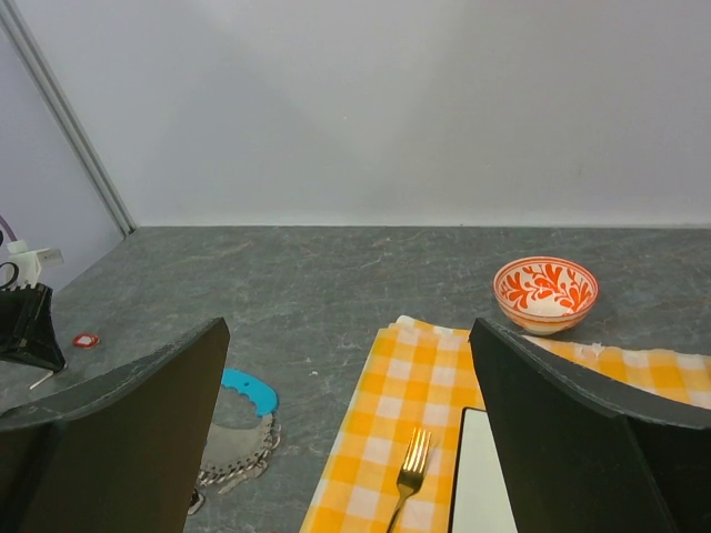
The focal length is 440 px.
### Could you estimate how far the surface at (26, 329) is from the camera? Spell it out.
fifty-seven centimetres

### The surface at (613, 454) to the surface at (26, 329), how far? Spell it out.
sixty-nine centimetres

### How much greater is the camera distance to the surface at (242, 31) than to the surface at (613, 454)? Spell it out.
sixty-three centimetres

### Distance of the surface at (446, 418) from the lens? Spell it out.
forty-five centimetres

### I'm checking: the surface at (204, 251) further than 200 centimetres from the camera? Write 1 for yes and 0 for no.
0

